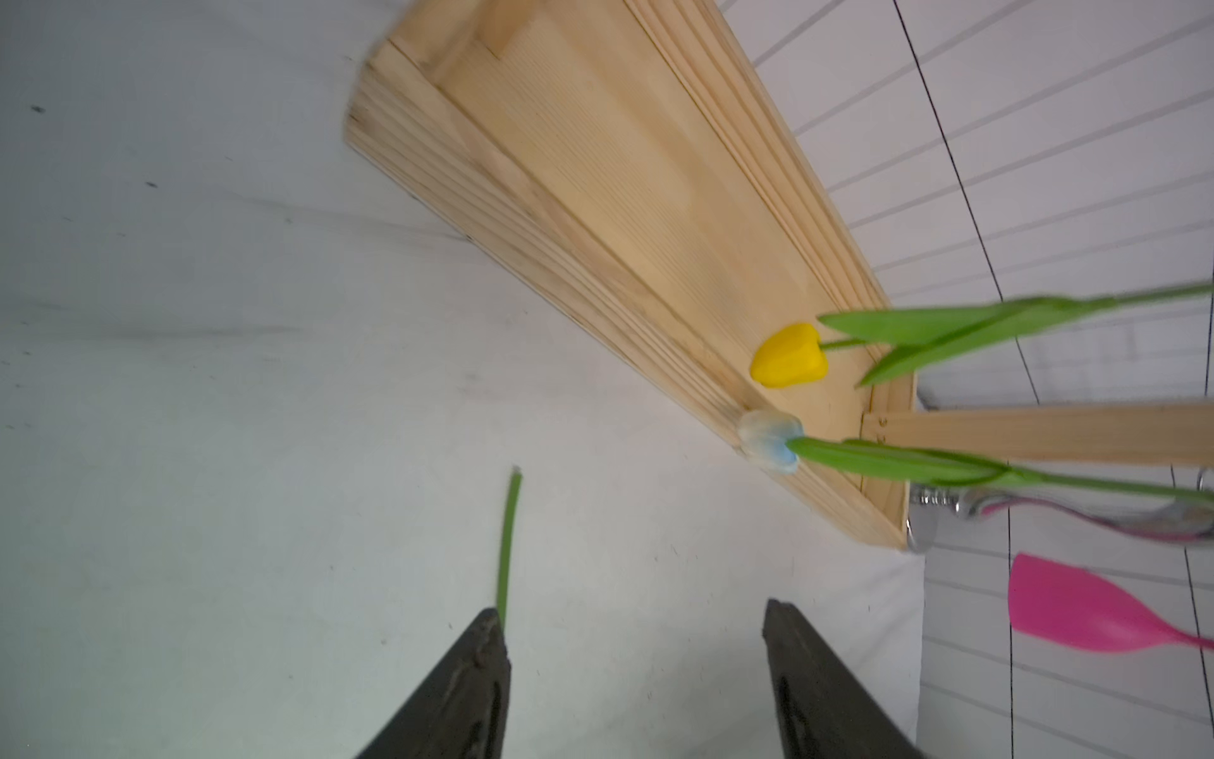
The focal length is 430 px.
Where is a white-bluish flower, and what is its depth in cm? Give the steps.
Location: (769, 428)
Opposite edges: (763, 468), (775, 410)
Size in pixels = √((775 - 763)² + (468 - 410)²) = 59 px
Real size ≈ 3.8 cm
Distance from the camera = focal length × real size / size in pixels = 430 × 3.8 / 59 = 27.7 cm
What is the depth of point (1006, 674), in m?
0.56
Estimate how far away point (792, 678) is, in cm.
7.9
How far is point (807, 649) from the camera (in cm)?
7.7
